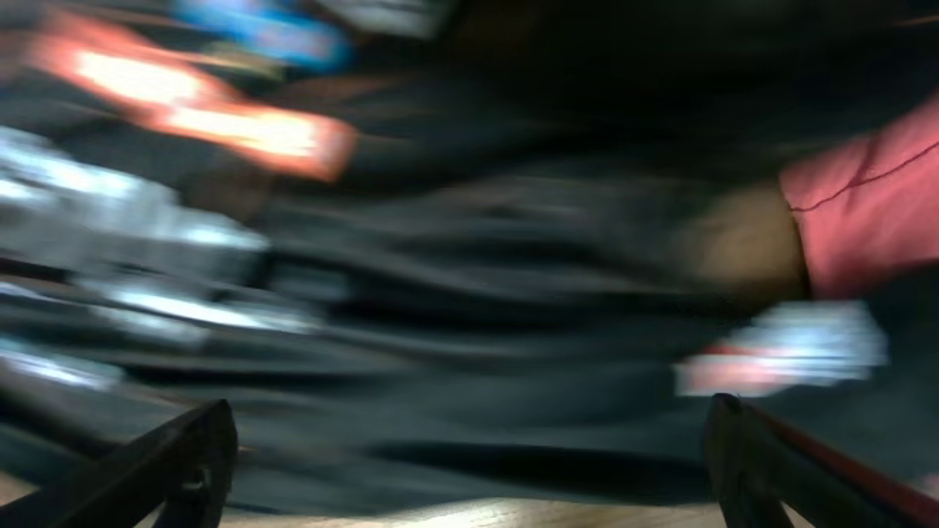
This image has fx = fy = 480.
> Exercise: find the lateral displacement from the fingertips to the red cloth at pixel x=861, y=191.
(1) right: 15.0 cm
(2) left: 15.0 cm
(1) right: 15.0 cm
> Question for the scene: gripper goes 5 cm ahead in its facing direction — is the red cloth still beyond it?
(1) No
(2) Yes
(2) Yes
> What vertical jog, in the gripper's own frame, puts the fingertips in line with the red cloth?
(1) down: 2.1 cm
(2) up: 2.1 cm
(2) up: 2.1 cm
